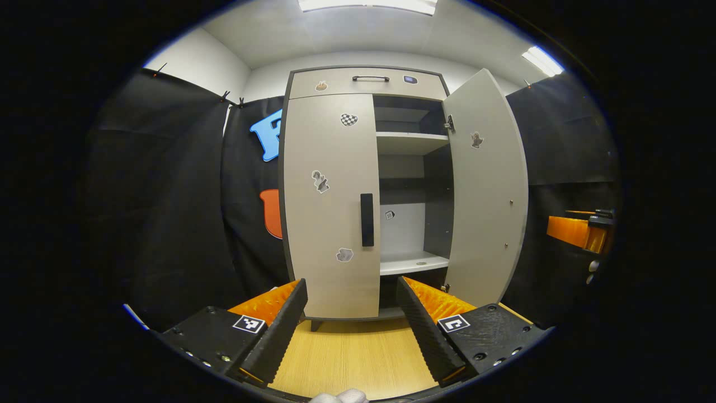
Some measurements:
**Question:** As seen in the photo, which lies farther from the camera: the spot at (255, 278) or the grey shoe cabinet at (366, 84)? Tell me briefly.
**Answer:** Looks like the spot at (255, 278).

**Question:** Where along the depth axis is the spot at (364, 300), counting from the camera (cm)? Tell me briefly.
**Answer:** Around 50.4 cm.

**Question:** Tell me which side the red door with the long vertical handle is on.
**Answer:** The door with the long vertical handle is on the left, but it is light grey-beige rather than red.

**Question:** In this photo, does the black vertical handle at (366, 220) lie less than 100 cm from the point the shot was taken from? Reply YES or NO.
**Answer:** YES

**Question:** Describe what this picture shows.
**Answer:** A fisheye view shows a two-jawed gripper with orange and black parts facing a light grey-beige cabinet whose right door is open, with black curtains around it and a wooden surface below.

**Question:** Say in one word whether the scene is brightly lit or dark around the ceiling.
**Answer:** Bright

